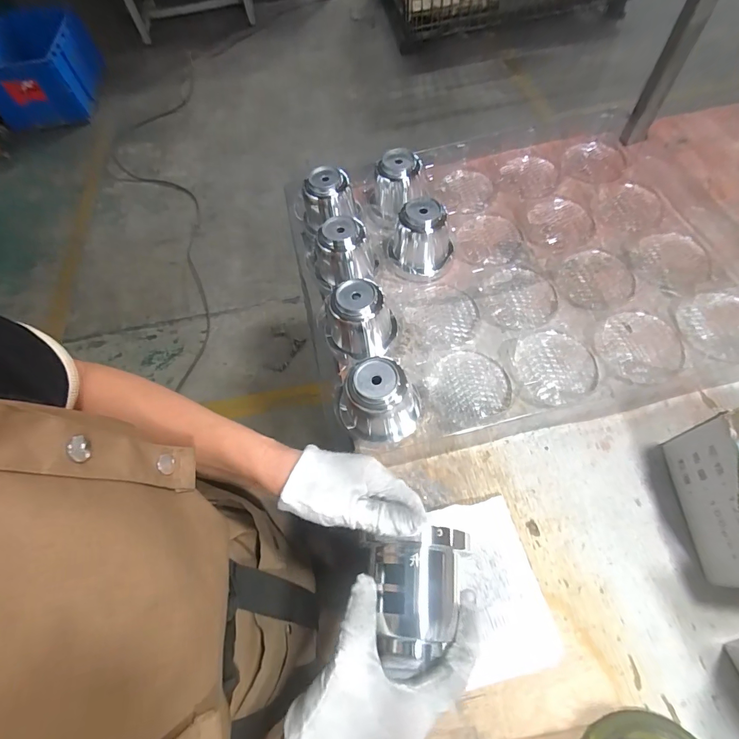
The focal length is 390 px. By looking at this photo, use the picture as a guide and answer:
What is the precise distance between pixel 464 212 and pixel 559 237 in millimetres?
141

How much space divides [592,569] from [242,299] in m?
1.380

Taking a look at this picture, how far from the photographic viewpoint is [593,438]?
425mm

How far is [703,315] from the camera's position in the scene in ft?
1.580

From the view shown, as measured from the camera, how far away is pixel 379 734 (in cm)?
24.8

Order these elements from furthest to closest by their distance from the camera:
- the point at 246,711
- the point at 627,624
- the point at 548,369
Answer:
the point at 548,369, the point at 627,624, the point at 246,711

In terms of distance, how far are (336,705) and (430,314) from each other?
406mm

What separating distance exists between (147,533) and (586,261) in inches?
22.81

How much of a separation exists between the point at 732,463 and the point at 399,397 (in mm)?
287

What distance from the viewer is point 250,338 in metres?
1.377

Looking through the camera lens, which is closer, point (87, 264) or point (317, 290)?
point (317, 290)

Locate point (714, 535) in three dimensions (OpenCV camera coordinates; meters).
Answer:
(0.304, 0.146, 0.344)

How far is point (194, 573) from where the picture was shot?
236 millimetres

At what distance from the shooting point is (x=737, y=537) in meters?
0.329

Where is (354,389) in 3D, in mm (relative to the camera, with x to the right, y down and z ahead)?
(-15, 20, 388)

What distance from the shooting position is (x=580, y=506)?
39.5 centimetres

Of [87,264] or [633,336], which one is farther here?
[87,264]

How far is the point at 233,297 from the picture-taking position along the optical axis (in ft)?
5.072

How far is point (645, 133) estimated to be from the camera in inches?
25.08

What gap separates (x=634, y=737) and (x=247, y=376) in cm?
124.7

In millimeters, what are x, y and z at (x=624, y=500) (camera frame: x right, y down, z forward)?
(259, 133, 396)

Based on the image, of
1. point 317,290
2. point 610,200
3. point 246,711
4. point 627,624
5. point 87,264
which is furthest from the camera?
point 87,264

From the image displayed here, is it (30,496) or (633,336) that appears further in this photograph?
(633,336)
